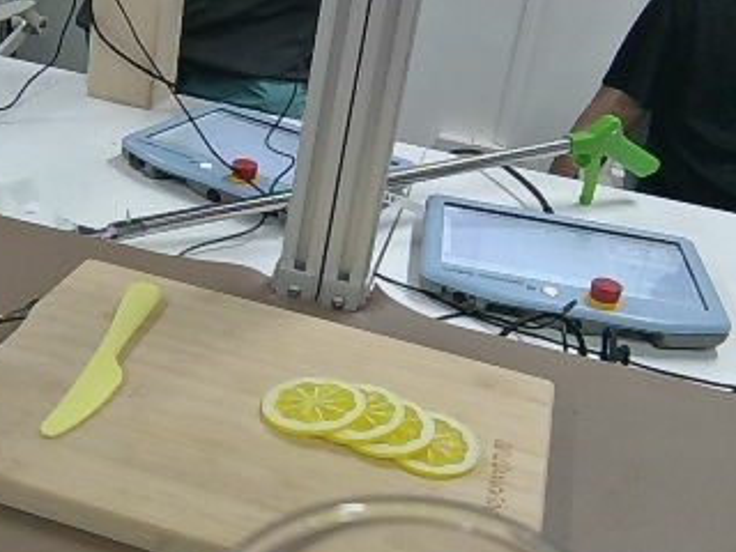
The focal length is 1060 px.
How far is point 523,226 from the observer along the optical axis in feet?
3.867

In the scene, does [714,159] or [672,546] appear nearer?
[672,546]

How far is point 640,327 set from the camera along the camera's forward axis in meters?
1.016

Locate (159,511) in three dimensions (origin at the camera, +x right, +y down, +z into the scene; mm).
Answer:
(-102, 115, 521)

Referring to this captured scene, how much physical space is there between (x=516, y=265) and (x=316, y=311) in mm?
387

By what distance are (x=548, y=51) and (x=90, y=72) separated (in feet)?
4.808

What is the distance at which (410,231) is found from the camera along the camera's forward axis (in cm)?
118.7

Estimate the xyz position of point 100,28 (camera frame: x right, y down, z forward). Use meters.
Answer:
(-0.354, -0.327, 1.373)

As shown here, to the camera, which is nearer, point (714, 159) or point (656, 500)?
point (656, 500)

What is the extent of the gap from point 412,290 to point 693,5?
0.962 metres

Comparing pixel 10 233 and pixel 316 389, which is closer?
pixel 316 389

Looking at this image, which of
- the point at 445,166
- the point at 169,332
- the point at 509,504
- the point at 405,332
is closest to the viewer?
the point at 509,504

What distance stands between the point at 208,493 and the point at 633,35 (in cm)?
148.4

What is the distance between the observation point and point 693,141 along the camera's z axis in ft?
5.898

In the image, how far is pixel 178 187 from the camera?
1181mm

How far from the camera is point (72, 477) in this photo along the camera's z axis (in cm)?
53.0

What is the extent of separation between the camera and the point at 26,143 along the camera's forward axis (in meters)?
1.223

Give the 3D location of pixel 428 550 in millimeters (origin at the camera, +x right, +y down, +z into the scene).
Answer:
(27, 121, 481)

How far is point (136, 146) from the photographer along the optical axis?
120.9cm

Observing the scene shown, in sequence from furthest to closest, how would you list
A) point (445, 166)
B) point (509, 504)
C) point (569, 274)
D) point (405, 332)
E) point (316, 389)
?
point (445, 166) → point (569, 274) → point (405, 332) → point (316, 389) → point (509, 504)

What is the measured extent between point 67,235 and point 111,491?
0.324 m

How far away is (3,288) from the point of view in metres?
0.717

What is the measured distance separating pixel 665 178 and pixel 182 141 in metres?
0.951
